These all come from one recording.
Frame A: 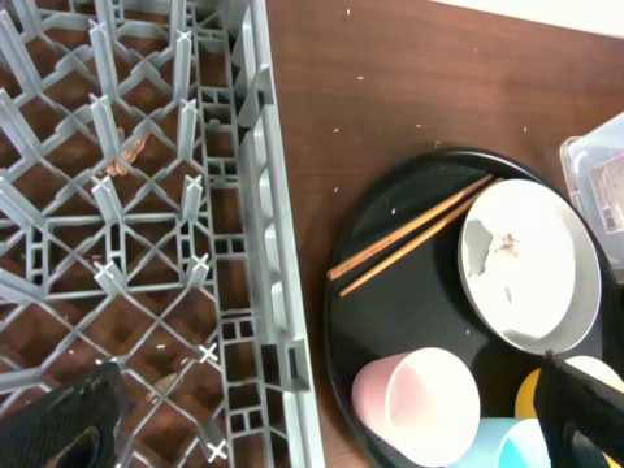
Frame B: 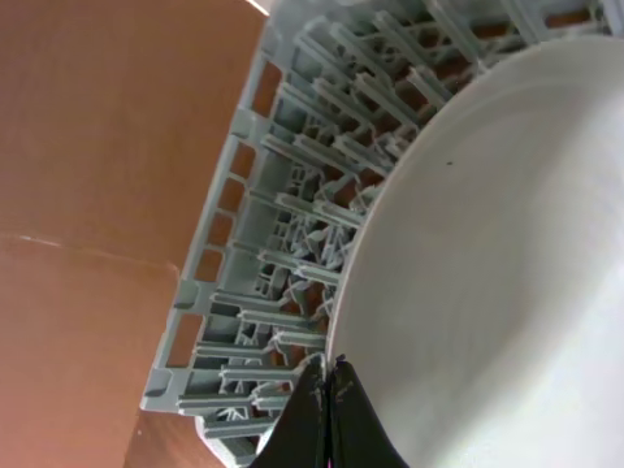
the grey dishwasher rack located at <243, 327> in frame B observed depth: 47.1 cm.
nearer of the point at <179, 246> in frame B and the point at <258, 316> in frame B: The point at <258, 316> in frame B.
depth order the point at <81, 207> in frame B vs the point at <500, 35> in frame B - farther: The point at <81, 207> in frame B.
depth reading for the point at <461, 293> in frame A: 41.8 cm.
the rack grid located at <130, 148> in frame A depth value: 34.4 cm.
